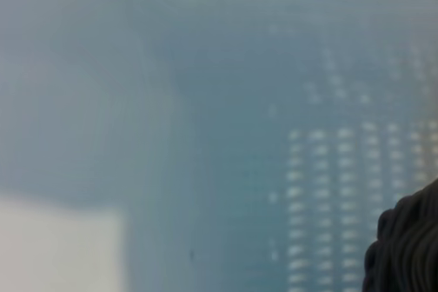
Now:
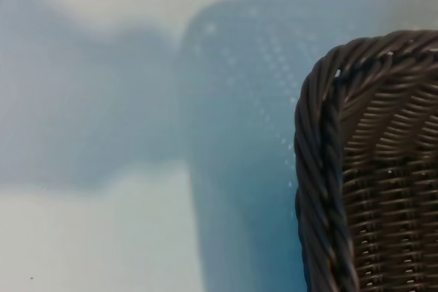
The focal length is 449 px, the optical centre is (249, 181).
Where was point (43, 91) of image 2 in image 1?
out of view
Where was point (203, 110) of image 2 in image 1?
out of view
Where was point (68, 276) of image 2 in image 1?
out of view
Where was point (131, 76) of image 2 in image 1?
out of view
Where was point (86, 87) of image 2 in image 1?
out of view
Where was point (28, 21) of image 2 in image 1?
out of view
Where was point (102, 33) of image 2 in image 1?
out of view
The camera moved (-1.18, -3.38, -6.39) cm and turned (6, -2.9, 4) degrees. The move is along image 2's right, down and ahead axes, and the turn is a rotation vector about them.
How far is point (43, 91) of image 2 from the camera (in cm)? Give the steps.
In image 1: out of view, so can't triangulate
Depth ~ 20.4 cm
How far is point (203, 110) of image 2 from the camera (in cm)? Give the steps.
In image 1: out of view, so can't triangulate
Depth ~ 22.3 cm
